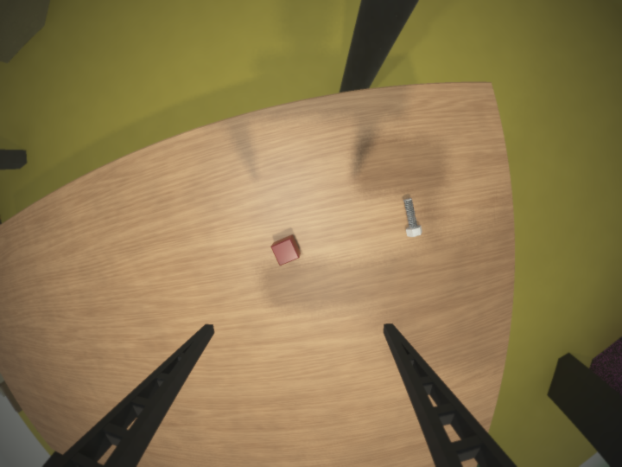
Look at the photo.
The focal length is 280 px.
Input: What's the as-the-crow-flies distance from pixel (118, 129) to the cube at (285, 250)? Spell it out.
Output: One thousand two hundred thirty-five millimetres
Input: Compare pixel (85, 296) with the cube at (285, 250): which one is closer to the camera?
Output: The cube at (285, 250)
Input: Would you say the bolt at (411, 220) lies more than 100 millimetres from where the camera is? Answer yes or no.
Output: Yes
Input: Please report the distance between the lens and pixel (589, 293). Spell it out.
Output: One thousand ninety-eight millimetres
